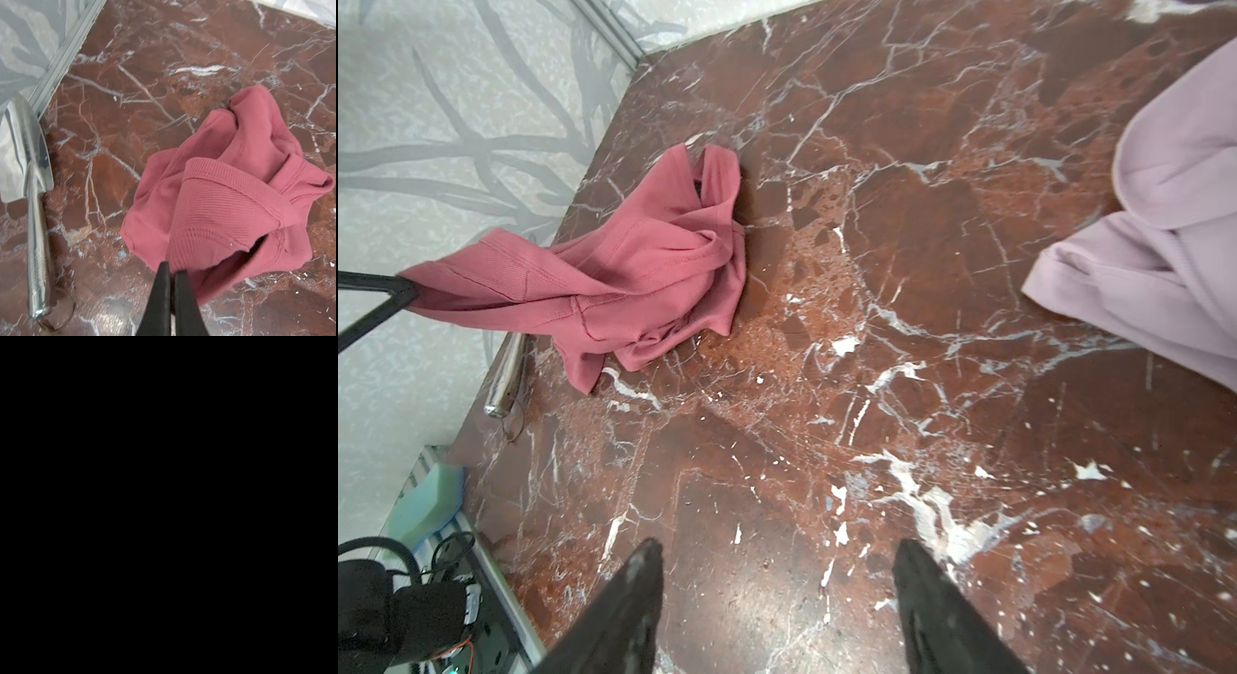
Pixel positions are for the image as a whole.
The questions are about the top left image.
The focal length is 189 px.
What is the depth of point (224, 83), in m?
0.333
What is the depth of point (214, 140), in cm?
24.2
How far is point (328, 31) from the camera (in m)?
0.372
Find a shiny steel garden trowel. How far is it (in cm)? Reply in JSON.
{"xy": [27, 151], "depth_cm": 27.7}
